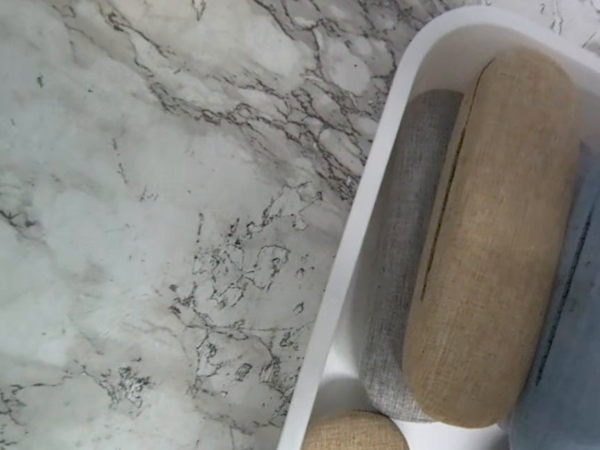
Measured in 3D, the distance from point (554, 67) to point (182, 411) is 0.226 m.
A straight line from point (8, 93) to point (172, 272) would be 0.103 m long.
Between point (293, 281) and point (455, 301), the more distant from the lens is point (293, 281).
Of the pair point (8, 93) and point (554, 67), the one farther out is point (8, 93).
Point (293, 281) lies at a distance from point (455, 301) of about 0.091 m.
Looking through the camera, point (172, 272) is about 0.237 m away.
The scene depth at point (15, 257) is 0.231 m.
